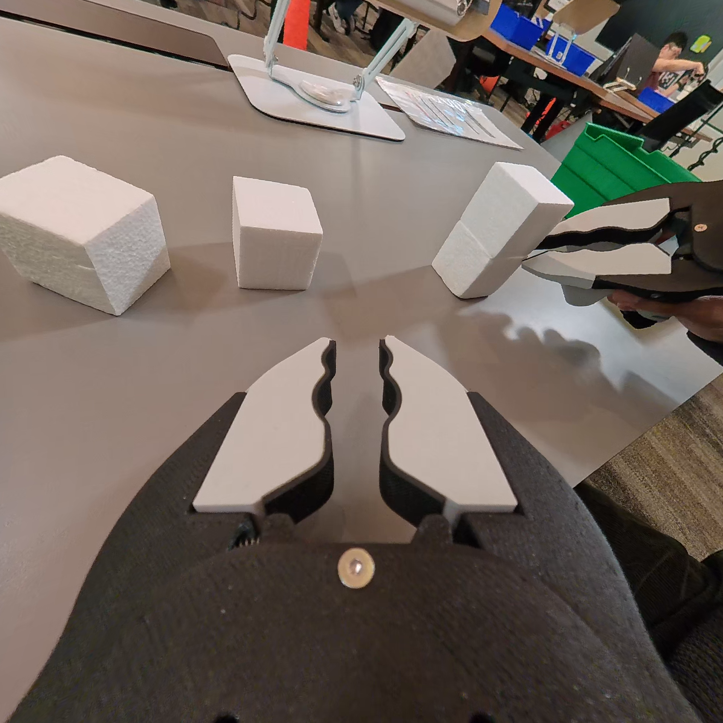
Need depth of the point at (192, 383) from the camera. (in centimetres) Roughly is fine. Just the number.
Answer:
16
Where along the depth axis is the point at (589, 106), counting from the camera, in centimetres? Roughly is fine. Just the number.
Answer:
243
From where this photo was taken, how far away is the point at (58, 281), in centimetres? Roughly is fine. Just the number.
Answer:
15
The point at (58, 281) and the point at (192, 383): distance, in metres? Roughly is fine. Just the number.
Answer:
0.08
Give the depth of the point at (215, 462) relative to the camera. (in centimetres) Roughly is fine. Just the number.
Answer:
7
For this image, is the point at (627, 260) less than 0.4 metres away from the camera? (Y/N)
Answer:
Y.
